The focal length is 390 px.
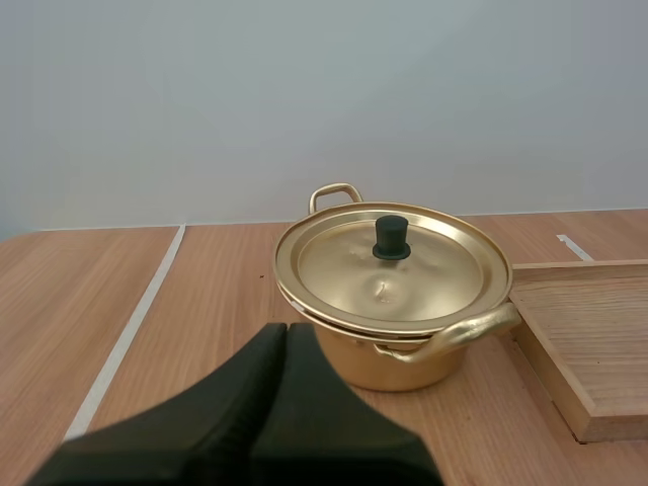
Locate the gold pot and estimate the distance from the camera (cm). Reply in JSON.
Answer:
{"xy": [405, 356], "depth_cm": 22.6}

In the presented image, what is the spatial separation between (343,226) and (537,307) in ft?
0.59

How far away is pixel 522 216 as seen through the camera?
0.50 metres

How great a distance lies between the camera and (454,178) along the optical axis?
18.99 inches

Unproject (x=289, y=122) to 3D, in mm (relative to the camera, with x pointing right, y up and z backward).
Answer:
(-47, 131, -436)

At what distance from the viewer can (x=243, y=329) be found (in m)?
0.33

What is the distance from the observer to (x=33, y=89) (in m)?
0.41

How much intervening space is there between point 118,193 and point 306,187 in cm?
22.6

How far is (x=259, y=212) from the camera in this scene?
1.617 ft

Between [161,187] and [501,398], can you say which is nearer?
[501,398]

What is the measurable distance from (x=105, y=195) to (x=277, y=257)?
0.30 m

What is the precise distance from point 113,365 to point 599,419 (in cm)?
33.4

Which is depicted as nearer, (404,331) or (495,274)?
(404,331)

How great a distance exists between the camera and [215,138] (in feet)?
1.45

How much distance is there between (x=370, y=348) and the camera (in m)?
0.24

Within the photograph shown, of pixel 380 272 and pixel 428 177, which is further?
pixel 428 177

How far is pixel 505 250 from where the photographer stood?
434mm

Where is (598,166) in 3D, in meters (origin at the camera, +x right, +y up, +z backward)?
(0.332, 0.092, -0.483)
